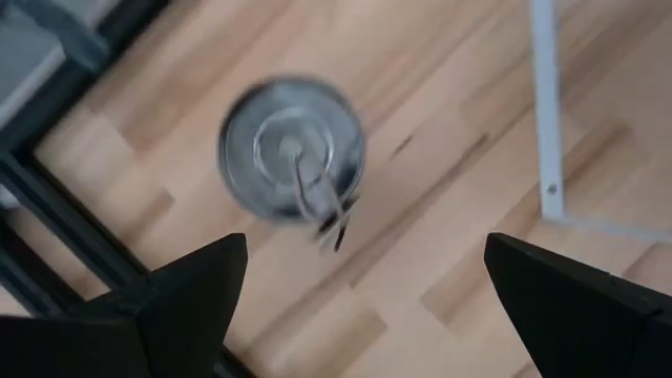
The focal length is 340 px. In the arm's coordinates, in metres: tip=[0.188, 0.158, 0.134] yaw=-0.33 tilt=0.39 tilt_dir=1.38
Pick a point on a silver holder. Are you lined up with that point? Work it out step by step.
Silver holder: pixel (292, 147)
Going straight down, the gripper lands at: (364, 225)
Gap right in the picture ≈ -0.037 m
Gap up in the picture ≈ 0.044 m
Picture right, in the arm's axes = (cos(yaw), sin(yaw)) = (cos(-0.33), sin(-0.33)) = (0.946, -0.324)
Picture up, in the arm's axes = (-sin(yaw), cos(yaw)) = (0.324, 0.946)
Move = gap right × picture right + gap up × picture up = -0.037 × (0.946, -0.324) + 0.044 × (0.324, 0.946) = (-0.021, 0.054) m
Target = tip + move = (0.188, 0.158) + (-0.021, 0.054) = (0.167, 0.212) m
Distance to move = √((-0.021)² + 0.054²) = 0.058 m
Lined up (within 0.02 m)? 0.058 ≥ 0.02, so no
